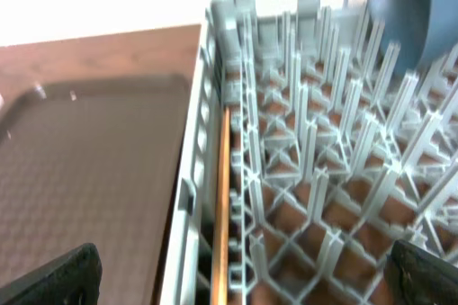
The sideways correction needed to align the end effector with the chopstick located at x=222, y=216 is 17 millimeters to the left.
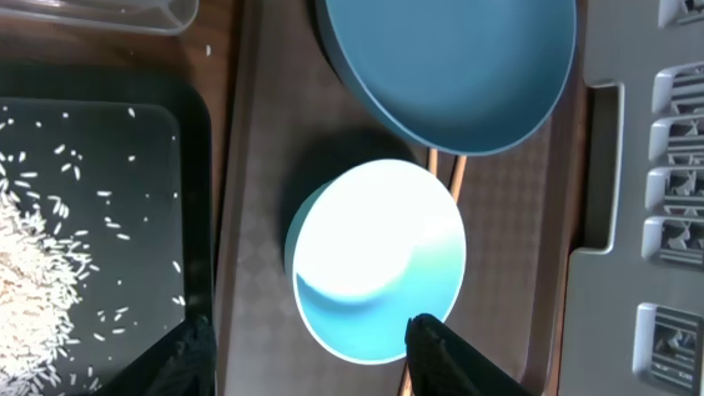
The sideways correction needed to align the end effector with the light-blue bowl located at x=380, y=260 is 51 millimeters to the right.
